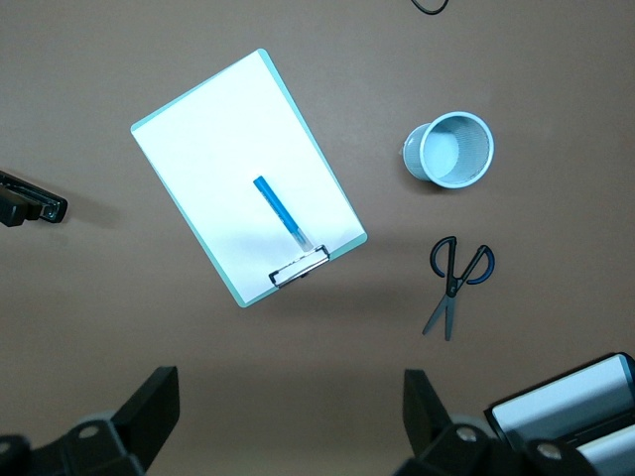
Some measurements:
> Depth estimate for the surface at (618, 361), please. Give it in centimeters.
59.2cm.
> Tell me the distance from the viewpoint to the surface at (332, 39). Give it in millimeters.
527mm.
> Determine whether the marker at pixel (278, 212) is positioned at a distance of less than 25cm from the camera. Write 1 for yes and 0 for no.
0
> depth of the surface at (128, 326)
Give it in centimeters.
59.2cm.
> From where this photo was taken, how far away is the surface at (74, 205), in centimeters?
56.1cm.
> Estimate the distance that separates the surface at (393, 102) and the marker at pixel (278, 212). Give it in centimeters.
22.6cm.
